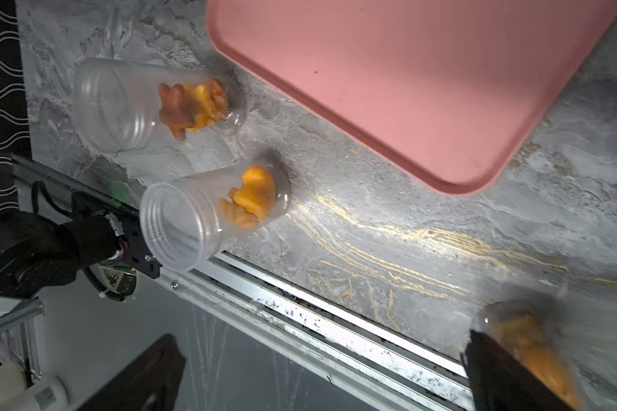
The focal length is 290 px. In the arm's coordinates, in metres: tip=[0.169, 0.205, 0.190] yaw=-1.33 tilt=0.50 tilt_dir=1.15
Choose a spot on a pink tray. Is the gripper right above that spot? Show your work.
Pink tray: pixel (427, 37)
Where the gripper would land: (408, 213)
Offset right in the picture ≈ 0.009 m
Offset up in the picture ≈ 0.136 m
Picture right, in the arm's axes = (cos(yaw), sin(yaw)) = (cos(-1.33), sin(-1.33)) = (0.238, -0.971)
Picture up, in the arm's axes = (-sin(yaw), cos(yaw)) = (0.971, 0.238)
Move = offset right × picture right + offset up × picture up = 0.009 × (0.238, -0.971) + 0.136 × (0.971, 0.238) = (0.134, 0.024) m
New position = tip + move = (0.169, 0.205) + (0.134, 0.024) = (0.303, 0.229) m
Length of the move = √(0.134² + 0.024²) = 0.136 m
Lined up (within 0.02 m)? 0.136 ≥ 0.02, so no
